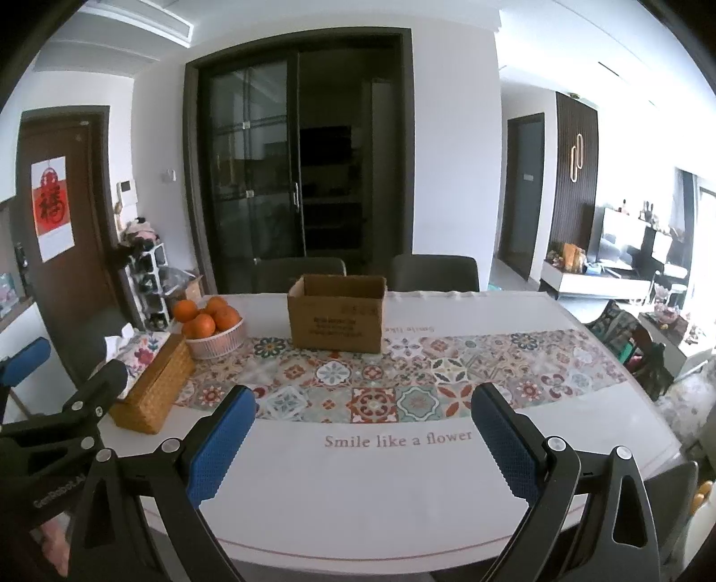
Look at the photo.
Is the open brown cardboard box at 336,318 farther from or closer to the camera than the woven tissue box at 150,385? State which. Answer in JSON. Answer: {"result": "farther"}
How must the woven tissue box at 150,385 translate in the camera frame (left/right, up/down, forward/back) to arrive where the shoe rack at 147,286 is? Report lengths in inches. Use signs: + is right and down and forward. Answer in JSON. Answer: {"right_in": -47.9, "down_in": -13.0, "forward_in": 48.3}
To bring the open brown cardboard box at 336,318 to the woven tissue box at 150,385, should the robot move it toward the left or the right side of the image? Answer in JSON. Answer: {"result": "left"}
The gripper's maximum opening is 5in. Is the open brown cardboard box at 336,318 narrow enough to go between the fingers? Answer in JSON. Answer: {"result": false}
